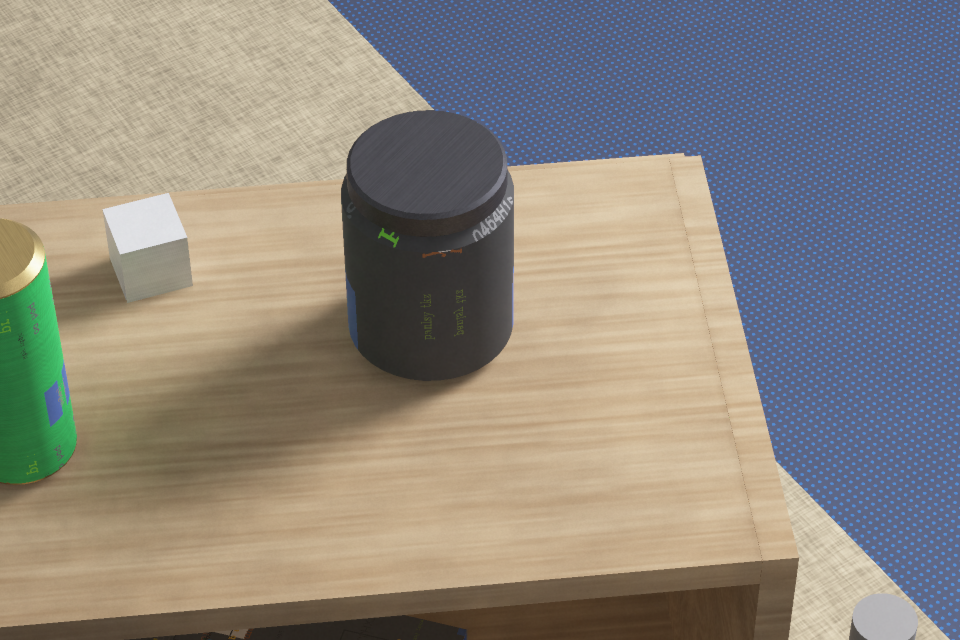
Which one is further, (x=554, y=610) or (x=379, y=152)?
(x=554, y=610)

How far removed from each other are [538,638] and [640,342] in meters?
0.294

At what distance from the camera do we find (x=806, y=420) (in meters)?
2.796

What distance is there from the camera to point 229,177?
1857 mm

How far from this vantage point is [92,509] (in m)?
1.248

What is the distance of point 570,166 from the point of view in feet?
4.637

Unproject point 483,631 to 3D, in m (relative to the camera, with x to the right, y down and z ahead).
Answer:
(0.002, 0.185, 1.556)

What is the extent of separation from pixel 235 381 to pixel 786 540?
28.5cm

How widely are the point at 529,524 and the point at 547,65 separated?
2.005m

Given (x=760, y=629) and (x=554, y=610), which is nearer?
(x=760, y=629)

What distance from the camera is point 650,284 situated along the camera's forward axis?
4.432 ft

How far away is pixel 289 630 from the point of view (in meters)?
1.528

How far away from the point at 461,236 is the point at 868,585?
485mm

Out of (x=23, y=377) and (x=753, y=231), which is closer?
(x=23, y=377)

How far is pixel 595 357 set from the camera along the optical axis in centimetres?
131.5

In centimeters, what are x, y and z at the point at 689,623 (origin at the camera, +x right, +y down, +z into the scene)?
(11.9, 17.2, 148.2)

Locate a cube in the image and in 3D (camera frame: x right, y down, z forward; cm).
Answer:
(148,247), at (-16.7, -3.7, 132.2)

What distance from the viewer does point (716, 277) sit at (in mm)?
1353
